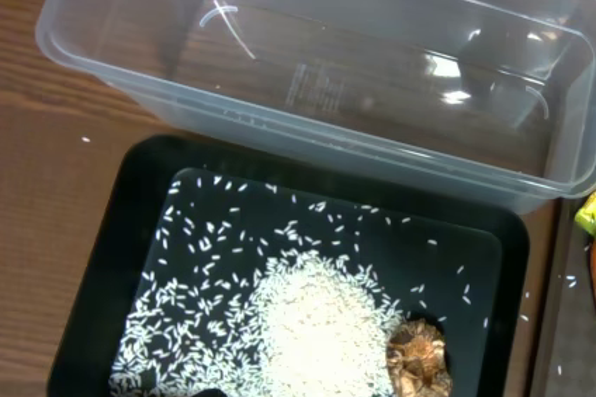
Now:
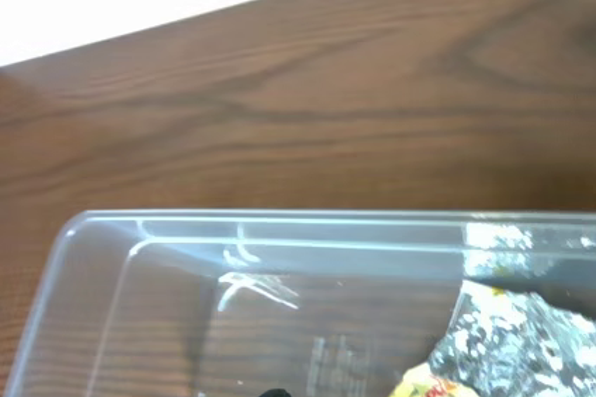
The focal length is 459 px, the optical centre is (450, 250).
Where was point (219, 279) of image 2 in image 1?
[204, 1]
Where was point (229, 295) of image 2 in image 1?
[212, 15]
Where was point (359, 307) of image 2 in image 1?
[336, 49]
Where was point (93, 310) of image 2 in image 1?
out of view
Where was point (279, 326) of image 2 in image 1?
[260, 50]
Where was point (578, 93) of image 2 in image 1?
out of view
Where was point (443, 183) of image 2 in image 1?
out of view
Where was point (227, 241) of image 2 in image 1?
out of view
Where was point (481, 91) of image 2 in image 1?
out of view
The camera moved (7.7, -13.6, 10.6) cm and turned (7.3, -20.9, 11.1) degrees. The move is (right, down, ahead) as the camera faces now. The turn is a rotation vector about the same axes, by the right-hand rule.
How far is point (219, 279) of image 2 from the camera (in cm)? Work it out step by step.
In image 1: (204, 1)
Lens distortion: small
With the camera's turn undone = (204, 1) rotated by (-7.3, 20.9, -11.1) degrees = (368, 125)
Shift in y = 125 - 279 = -154 px
Pixels from centre = 125 - 250 = -125 px
Depth = (focal length × move down - pixels from centre × move ahead) / shift = (459 × (-13.6) - (-125) × 10.6) / (-154) = (-6242.4 - (-1325)) / (-154) = -4917.4 / (-154) = 31.9 cm
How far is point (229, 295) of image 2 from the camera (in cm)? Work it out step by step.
In image 1: (212, 15)
Lens distortion: small
With the camera's turn undone = (212, 15) rotated by (-7.3, 20.9, -11.1) degrees = (375, 134)
Shift in y = 134 - 295 = -161 px
Pixels from centre = 134 - 250 = -116 px
Depth = (focal length × move down - pixels from centre × move ahead) / shift = (459 × (-13.6) - (-116) × 10.6) / (-161) = (-6242.4 - (-1229.6)) / (-161) = -5012.8 / (-161) = 31.1 cm
